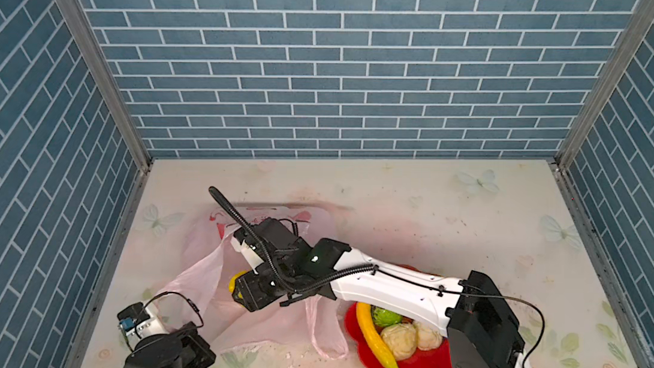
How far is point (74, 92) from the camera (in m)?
0.96
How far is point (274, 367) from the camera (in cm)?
87.1
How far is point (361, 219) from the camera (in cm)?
109.6
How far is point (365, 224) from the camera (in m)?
1.09
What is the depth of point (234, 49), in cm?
101.0
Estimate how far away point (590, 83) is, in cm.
108.8
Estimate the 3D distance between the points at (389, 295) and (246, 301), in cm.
29.5
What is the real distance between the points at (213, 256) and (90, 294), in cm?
44.9
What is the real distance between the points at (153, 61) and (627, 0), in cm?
105.0
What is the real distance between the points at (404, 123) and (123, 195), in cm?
77.6
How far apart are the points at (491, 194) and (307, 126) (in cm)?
52.1
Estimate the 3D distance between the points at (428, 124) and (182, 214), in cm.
68.0
